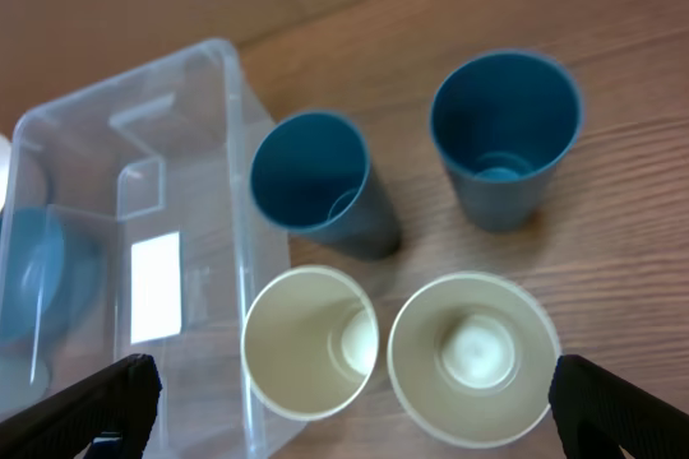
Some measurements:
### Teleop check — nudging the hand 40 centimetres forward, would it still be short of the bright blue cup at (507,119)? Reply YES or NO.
NO.

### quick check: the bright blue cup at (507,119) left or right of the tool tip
Right.

